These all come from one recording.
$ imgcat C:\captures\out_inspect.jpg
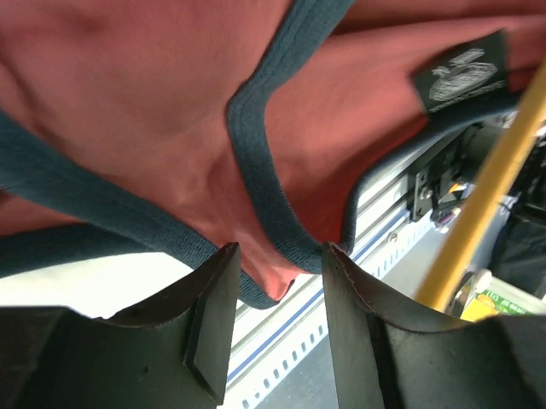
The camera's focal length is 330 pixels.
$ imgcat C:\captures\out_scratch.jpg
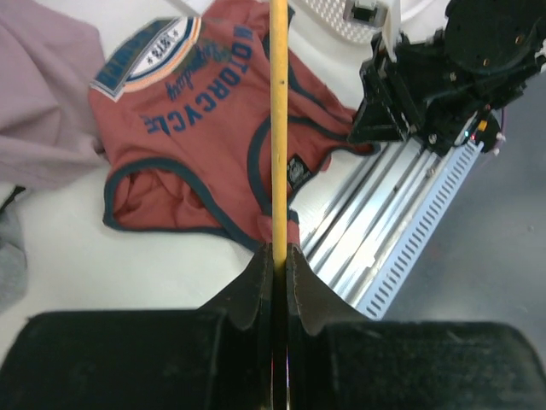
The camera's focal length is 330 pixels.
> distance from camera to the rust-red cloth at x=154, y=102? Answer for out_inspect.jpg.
107mm
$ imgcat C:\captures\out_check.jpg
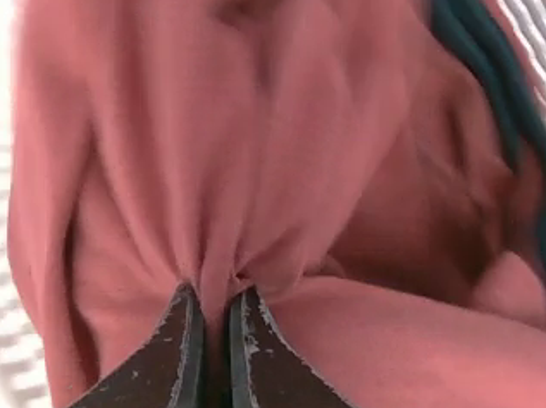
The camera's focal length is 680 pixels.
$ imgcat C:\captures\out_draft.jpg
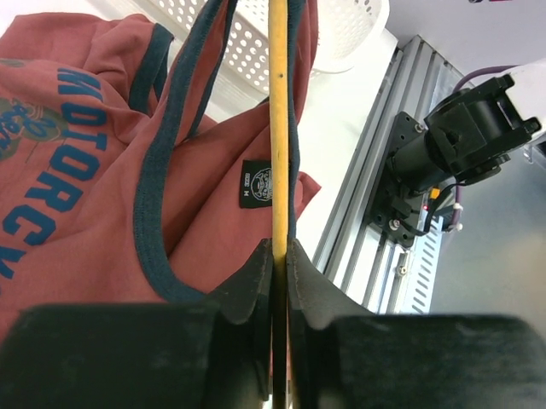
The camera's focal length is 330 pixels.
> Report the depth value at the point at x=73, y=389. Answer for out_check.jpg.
151mm
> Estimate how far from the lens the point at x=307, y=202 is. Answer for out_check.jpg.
150mm
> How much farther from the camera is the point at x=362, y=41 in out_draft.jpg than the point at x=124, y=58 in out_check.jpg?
256mm
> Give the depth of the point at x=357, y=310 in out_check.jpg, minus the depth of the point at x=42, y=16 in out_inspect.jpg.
75mm
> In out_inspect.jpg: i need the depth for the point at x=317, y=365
330mm
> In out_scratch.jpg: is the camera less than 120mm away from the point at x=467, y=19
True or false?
false
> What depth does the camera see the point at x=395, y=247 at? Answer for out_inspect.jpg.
349mm
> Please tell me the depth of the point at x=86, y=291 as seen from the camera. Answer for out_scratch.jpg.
395mm
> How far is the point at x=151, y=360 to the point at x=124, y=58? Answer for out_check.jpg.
78mm
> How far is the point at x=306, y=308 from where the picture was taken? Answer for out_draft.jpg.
77mm
